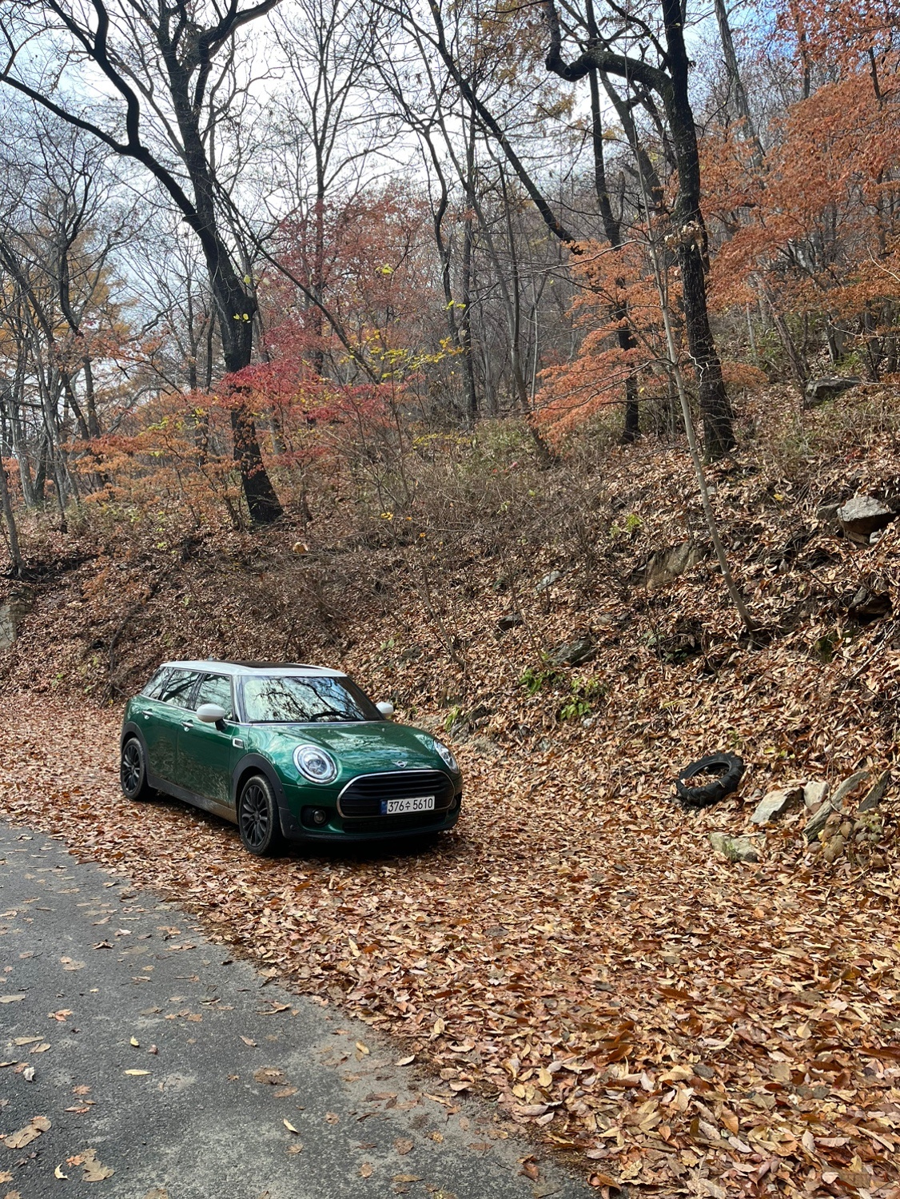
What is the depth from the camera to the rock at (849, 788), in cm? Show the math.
Edge pixels: (866, 770), (833, 808)
Actual span across the view ≈ 39.1 cm
Span in pixels = √((866 - 833)² + (808 - 770)²) = 50 px
Focal length ≈ 810 px
Depth = focal length · actual span / span in pixels = 810 · 39.1 / 50 = 633.4 cm
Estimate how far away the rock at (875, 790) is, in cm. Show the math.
Edge pixels: (890, 772), (859, 813)
Actual span across the view ≈ 38.8 cm
Span in pixels = √((890 - 859)² + (813 - 772)²) = 51 px
Depth = focal length · actual span / span in pixels = 810 · 38.8 / 51 = 616.2 cm
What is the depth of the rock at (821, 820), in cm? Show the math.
Edge pixels: (831, 801), (806, 838)
Actual span across the view ≈ 34.9 cm
Span in pixels = √((831 - 806)² + (838 - 801)²) = 45 px
Depth = focal length · actual span / span in pixels = 810 · 34.9 / 45 = 628.2 cm
